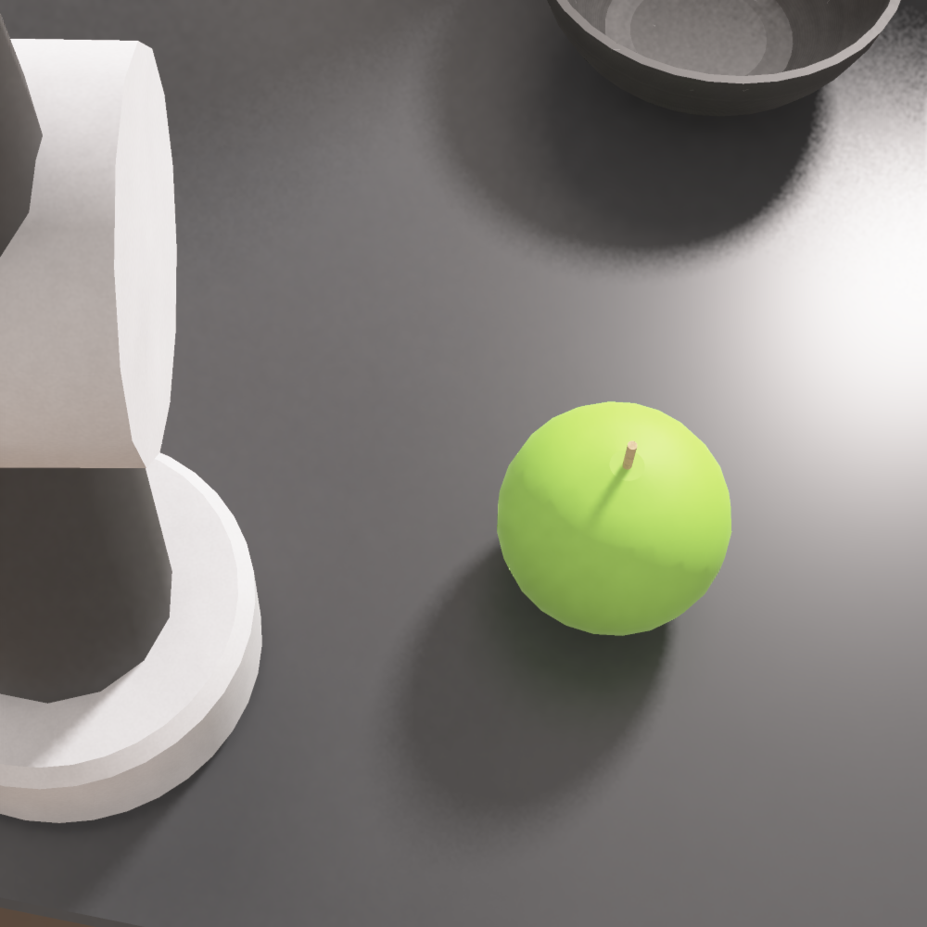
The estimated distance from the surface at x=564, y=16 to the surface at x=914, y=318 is 14 cm.
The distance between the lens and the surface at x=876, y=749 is 44 cm.
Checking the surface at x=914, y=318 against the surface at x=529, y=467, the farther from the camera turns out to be the surface at x=914, y=318.
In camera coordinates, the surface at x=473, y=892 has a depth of 42 cm.
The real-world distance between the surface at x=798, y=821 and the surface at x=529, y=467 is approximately 12 cm.
